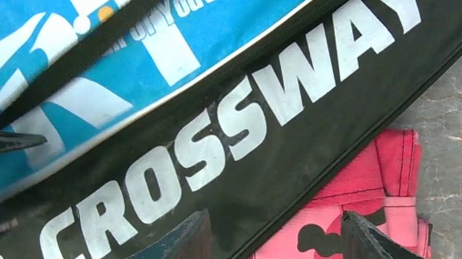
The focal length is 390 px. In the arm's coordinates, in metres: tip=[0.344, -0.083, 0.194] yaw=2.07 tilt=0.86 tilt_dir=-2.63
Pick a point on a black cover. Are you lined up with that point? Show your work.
Black cover: pixel (215, 142)
Spot straight below the gripper: (281, 191)
Offset right in the image ≈ -0.051 m
Offset up in the image ≈ 0.038 m
Image right, in the arm's axes = (cos(yaw), sin(yaw)) = (cos(2.07), sin(2.07)) = (-0.479, 0.878)
Image up, in the arm's axes = (-sin(yaw), cos(yaw)) = (-0.878, -0.479)
Move = offset right × image right + offset up × image up = -0.051 × (-0.479, 0.878) + 0.038 × (-0.878, -0.479) = (-0.009, -0.063) m
Goal = tip + move = (0.344, -0.083) + (-0.009, -0.063) = (0.335, -0.146) m
Length of the move = √((-0.009)² + (-0.063)²) = 0.064 m
Lined up (within 0.02 m)? 0.064 ≥ 0.02, so no
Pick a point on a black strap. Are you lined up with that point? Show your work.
Black strap: pixel (82, 55)
Spot straight below the gripper: (281, 191)
Offset right in the image ≈ -0.145 m
Offset up in the image ≈ 0.100 m
Image right, in the arm's axes = (cos(yaw), sin(yaw)) = (cos(2.07), sin(2.07)) = (-0.479, 0.878)
Image up, in the arm's axes = (-sin(yaw), cos(yaw)) = (-0.878, -0.479)
Move = offset right × image right + offset up × image up = -0.145 × (-0.479, 0.878) + 0.100 × (-0.878, -0.479) = (-0.018, -0.175) m
Goal = tip + move = (0.344, -0.083) + (-0.018, -0.175) = (0.326, -0.258) m
Length of the move = √((-0.018)² + (-0.175)²) = 0.176 m
Lined up (within 0.02 m)? 0.176 ≥ 0.02, so no
